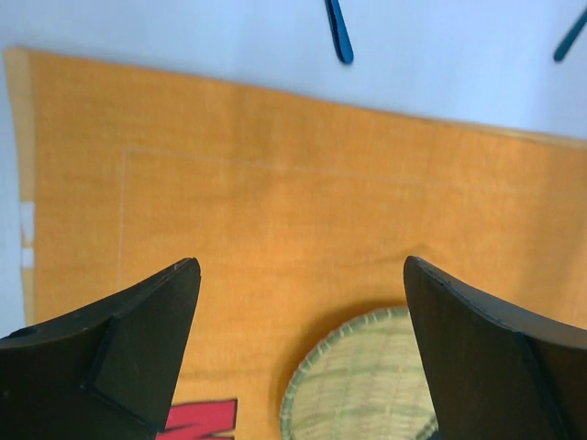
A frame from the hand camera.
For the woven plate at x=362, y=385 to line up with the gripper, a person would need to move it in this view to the left.
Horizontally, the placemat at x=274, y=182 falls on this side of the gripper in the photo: left
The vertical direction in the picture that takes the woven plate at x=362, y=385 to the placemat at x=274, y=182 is up.
